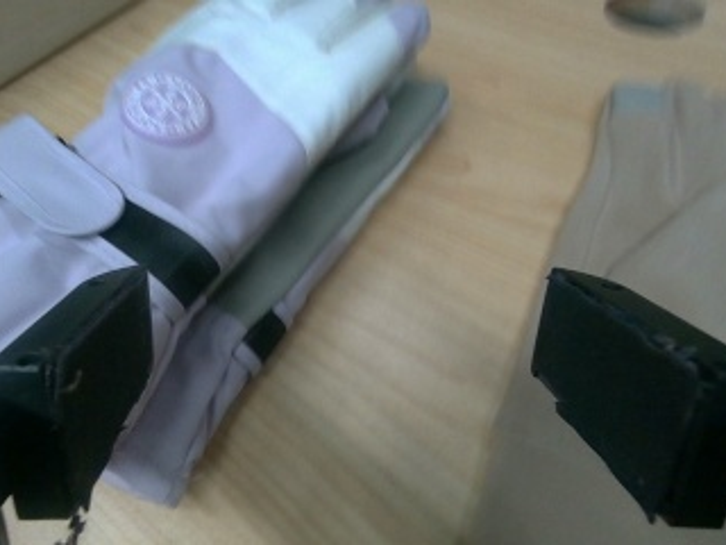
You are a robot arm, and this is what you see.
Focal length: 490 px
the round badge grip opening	0.029 metres.
